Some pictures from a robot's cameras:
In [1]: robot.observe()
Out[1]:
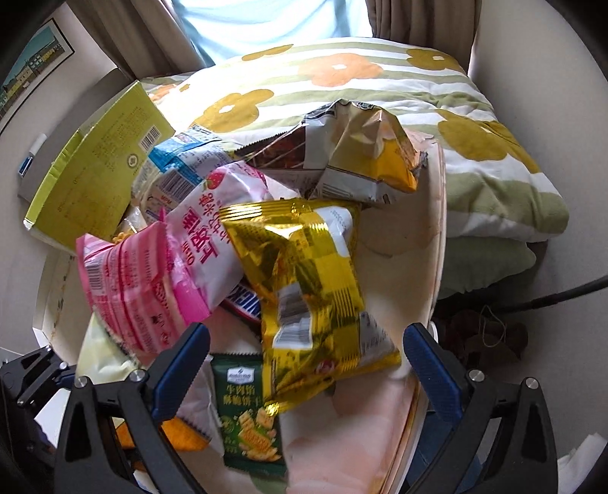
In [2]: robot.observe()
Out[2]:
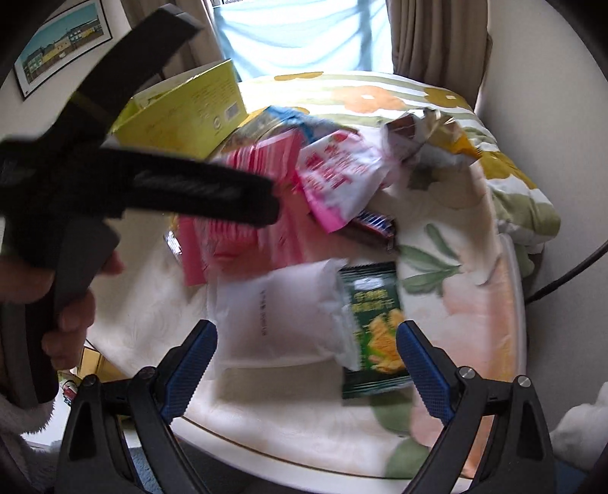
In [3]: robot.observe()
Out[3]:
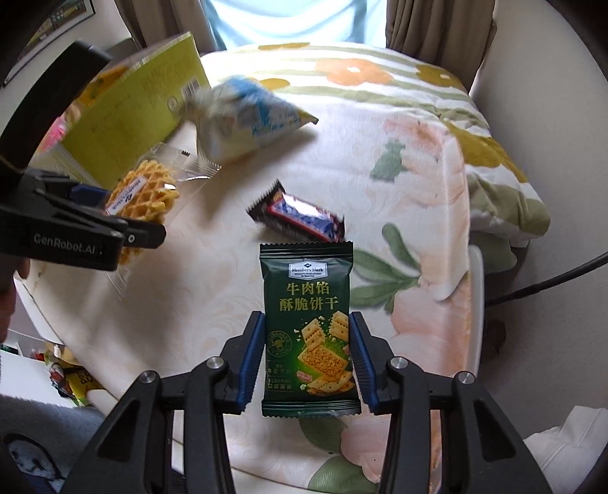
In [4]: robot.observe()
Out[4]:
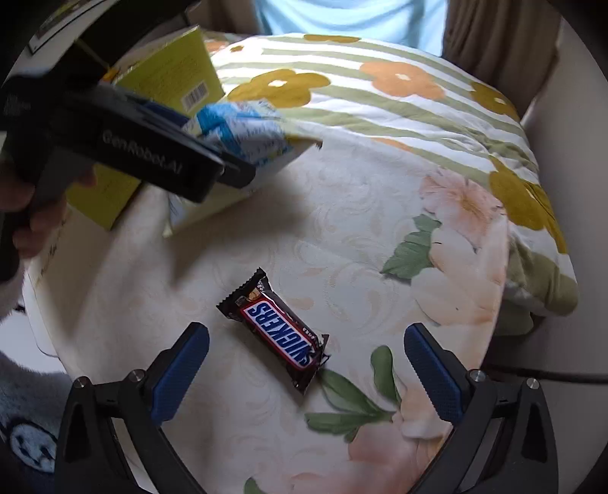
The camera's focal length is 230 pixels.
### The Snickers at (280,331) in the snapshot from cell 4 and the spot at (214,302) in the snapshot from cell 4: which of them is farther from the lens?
the spot at (214,302) in the snapshot from cell 4

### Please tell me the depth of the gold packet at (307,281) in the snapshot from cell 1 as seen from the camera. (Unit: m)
0.107 m

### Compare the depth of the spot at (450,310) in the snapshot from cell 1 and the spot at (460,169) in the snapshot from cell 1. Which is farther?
the spot at (450,310) in the snapshot from cell 1

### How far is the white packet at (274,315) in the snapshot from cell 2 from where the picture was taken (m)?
0.141 m

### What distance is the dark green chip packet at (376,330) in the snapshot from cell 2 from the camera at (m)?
0.148 m

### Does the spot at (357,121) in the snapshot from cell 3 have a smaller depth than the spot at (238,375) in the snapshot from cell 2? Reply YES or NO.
NO

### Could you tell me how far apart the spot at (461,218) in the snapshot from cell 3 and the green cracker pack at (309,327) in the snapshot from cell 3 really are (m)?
0.150 m

